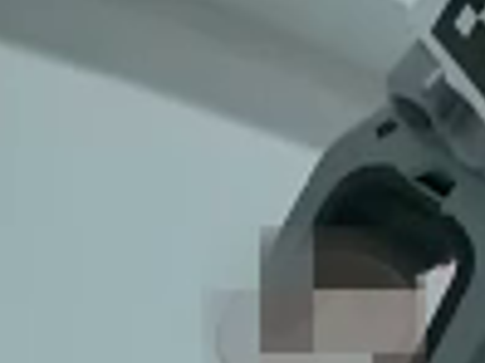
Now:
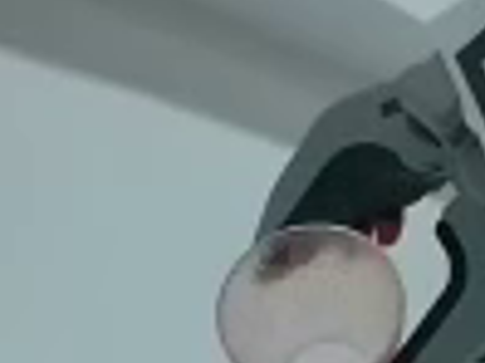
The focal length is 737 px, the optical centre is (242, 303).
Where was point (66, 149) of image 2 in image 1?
[50, 140]
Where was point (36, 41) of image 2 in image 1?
[20, 31]
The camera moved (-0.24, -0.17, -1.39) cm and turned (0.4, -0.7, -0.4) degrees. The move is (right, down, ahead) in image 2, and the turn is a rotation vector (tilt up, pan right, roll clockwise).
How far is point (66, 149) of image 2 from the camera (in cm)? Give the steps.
Match in image 1: (50, 140)
Lens distortion: too large to triangulate
Depth ≈ 82.8 cm
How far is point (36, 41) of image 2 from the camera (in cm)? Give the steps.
Match in image 1: (20, 31)
Lens distortion: too large to triangulate
Depth ≈ 82.7 cm
